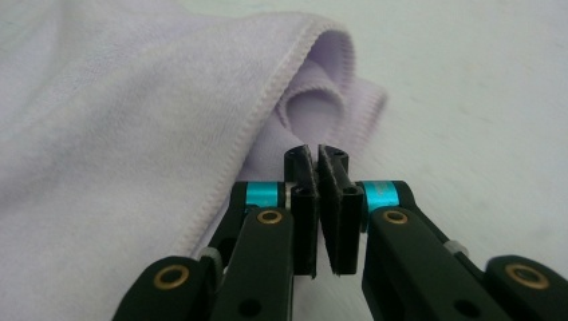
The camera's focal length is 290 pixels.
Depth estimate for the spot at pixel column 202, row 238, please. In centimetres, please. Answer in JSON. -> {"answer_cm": 11.0}
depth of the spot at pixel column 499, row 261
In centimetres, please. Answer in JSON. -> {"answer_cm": 5.7}
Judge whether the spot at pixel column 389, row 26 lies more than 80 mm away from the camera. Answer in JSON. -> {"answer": true}
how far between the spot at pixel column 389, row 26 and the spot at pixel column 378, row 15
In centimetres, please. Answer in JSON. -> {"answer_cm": 1.3}
